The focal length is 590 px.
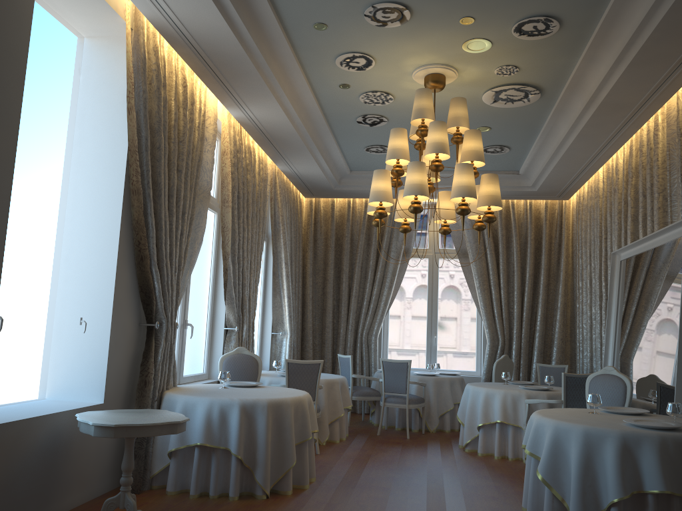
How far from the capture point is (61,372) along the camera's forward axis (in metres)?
5.06

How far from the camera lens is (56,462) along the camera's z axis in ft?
14.3

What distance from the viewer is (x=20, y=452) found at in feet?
13.0

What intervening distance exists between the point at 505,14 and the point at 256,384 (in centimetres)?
433

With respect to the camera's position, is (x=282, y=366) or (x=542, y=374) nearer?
(x=542, y=374)

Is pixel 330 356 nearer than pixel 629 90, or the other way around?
pixel 629 90

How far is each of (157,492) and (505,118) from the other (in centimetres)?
595

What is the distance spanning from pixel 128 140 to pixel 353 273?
265 inches

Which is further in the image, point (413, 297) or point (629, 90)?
point (413, 297)

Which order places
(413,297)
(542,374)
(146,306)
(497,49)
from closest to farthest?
(146,306), (497,49), (542,374), (413,297)

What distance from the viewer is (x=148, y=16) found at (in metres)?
5.07

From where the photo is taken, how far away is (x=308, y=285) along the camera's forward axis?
1130 cm

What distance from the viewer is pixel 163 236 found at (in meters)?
5.51

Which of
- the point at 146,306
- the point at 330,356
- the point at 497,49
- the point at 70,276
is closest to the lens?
the point at 70,276

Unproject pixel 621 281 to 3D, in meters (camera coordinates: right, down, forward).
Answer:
(3.49, 0.33, 7.35)

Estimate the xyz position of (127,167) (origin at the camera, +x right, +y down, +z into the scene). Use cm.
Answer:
(-190, -79, 526)

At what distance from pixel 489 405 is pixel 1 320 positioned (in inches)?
223

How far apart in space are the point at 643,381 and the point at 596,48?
3.45 m

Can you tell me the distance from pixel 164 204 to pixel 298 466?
277cm

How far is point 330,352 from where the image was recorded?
36.2 feet

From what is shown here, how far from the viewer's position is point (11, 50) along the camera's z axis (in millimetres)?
3794

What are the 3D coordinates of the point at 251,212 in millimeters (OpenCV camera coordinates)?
(-1242, -596, 8190)

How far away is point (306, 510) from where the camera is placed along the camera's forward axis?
4.78 m
